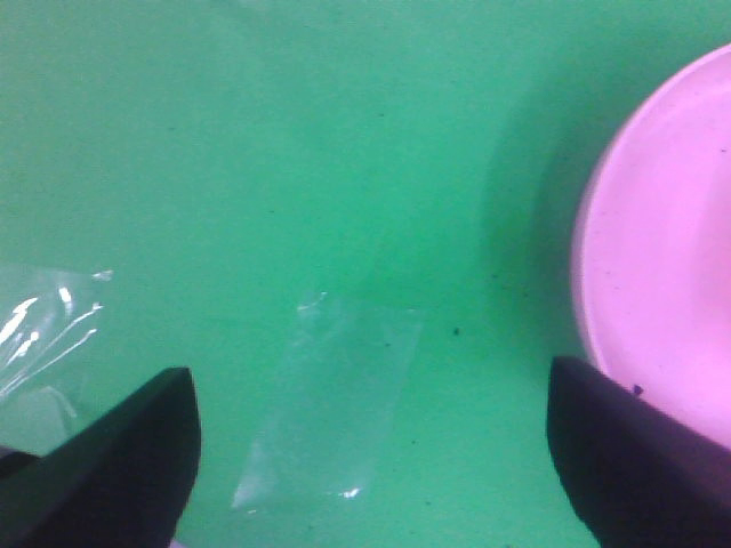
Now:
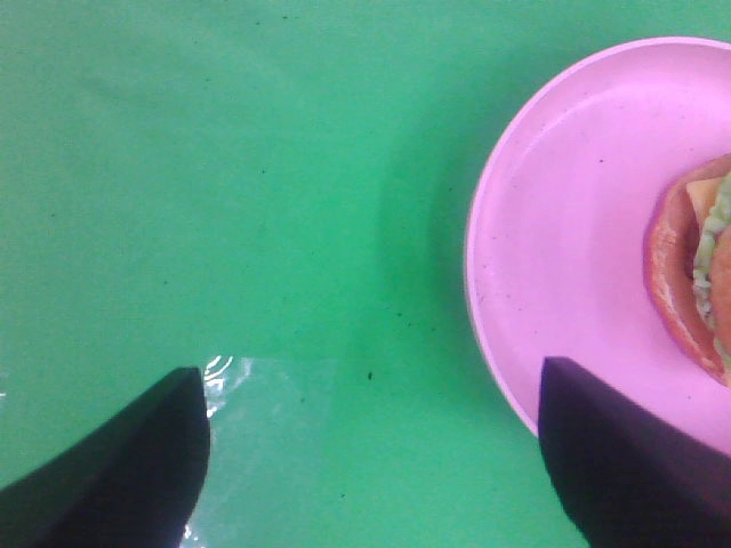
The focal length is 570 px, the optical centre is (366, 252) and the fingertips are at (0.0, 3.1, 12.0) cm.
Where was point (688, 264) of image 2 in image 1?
out of view
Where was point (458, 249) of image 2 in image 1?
[563, 220]
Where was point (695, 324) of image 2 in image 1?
out of view
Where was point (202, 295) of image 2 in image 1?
[305, 228]
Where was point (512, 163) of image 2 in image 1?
[636, 141]
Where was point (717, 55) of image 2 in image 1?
out of view
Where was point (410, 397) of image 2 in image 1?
[493, 359]
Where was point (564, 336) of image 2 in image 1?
[656, 320]
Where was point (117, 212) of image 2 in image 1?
[235, 137]
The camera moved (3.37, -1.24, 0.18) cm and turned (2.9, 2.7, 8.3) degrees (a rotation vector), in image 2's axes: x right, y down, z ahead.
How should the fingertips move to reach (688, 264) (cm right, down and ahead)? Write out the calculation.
In image 1: out of view, so can't triangulate
Estimated depth ≈ 27.3 cm
Right of the camera ≈ 15.2 cm
Down from the camera ≈ 0.6 cm
From the fingertips = (right, down, depth) − fingertips = (15.2, 0.6, 27.3) − (0.0, 3.1, 12.0) = (15.2, -2.5, 15.3) cm
Would closing now pinch that exact spot? no
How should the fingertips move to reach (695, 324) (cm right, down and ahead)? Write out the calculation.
In image 1: out of view, so can't triangulate
Estimated depth ≈ 26.7 cm
Right of the camera ≈ 15.2 cm
Down from the camera ≈ 3.4 cm
From the fingertips = (right, down, depth) − fingertips = (15.2, 3.4, 26.7) − (0.0, 3.1, 12.0) = (15.2, 0.3, 14.7) cm
Would closing now pinch that exact spot? no
